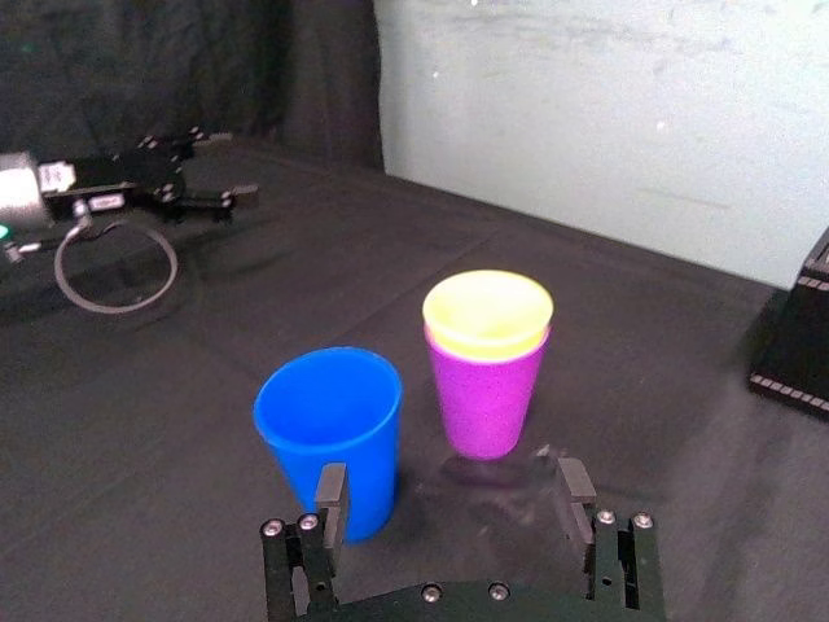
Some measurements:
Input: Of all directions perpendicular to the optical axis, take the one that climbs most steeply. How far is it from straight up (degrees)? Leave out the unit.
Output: 35
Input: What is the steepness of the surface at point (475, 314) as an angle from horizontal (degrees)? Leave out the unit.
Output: 9
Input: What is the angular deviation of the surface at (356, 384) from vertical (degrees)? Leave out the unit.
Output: 4
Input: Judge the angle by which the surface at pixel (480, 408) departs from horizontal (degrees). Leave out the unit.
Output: 83
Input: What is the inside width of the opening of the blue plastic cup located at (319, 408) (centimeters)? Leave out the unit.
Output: 6.0
